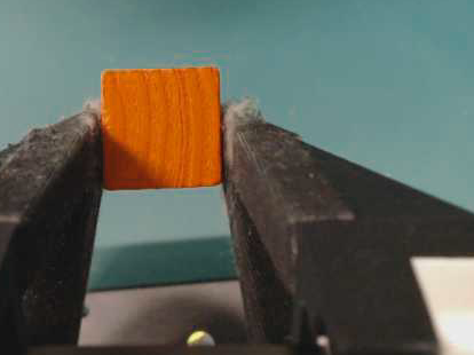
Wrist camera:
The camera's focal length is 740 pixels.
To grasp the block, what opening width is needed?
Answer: 2.4 centimeters
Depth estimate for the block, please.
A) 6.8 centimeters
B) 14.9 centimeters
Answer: B
